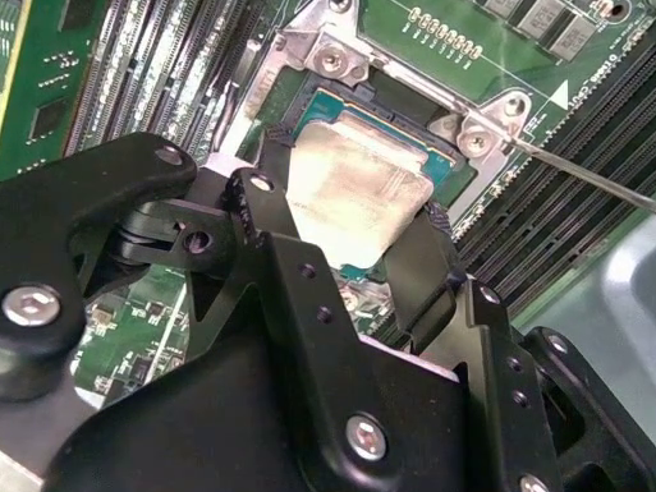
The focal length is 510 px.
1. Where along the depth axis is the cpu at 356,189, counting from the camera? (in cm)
14.3 cm
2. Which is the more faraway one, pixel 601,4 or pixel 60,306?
Pixel 601,4
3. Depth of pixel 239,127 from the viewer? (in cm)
14.1 cm
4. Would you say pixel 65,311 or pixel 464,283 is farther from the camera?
Pixel 464,283
